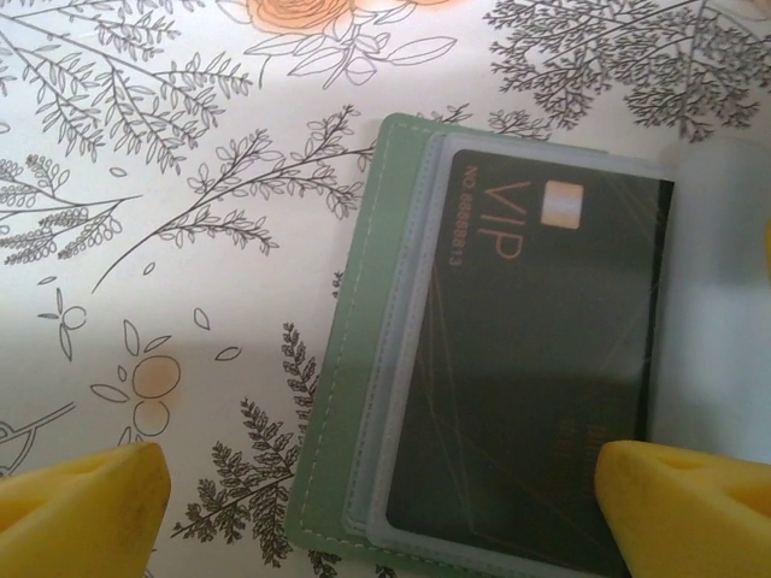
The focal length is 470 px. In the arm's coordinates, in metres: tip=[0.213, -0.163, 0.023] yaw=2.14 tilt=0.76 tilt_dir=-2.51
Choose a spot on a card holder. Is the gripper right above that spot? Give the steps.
Card holder: pixel (349, 387)
Spot straight below the gripper: (400, 460)
Offset right in the image ≈ -0.011 m
Offset up in the image ≈ 0.016 m
Image right, in the arm's axes = (cos(yaw), sin(yaw)) = (cos(2.14), sin(2.14)) = (-0.539, 0.842)
Image up, in the arm's axes = (-sin(yaw), cos(yaw)) = (-0.842, -0.539)
Move = offset right × image right + offset up × image up = -0.011 × (-0.539, 0.842) + 0.016 × (-0.842, -0.539) = (-0.008, -0.018) m
New position = tip + move = (0.213, -0.163) + (-0.008, -0.018) = (0.205, -0.181) m
Distance to move = √((-0.008)² + (-0.018)²) = 0.01970 m
Lined up (within 0.02 m)? 0.01970 < 0.02, so yes
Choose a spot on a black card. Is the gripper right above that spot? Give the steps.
Black card: pixel (530, 361)
Spot straight below the gripper: (400, 460)
Offset right in the image ≈ 0.028 m
Offset up in the image ≈ 0.019 m
Image right, in the arm's axes = (cos(yaw), sin(yaw)) = (cos(2.14), sin(2.14)) = (-0.539, 0.842)
Image up, in the arm's axes = (-sin(yaw), cos(yaw)) = (-0.842, -0.539)
Move = offset right × image right + offset up × image up = 0.028 × (-0.539, 0.842) + 0.019 × (-0.842, -0.539) = (-0.031, 0.013) m
New position = tip + move = (0.213, -0.163) + (-0.031, 0.013) = (0.182, -0.150) m
Distance to move = √((-0.031)² + 0.013²) = 0.034 m
Lined up (within 0.02 m)? 0.034 ≥ 0.02, so no
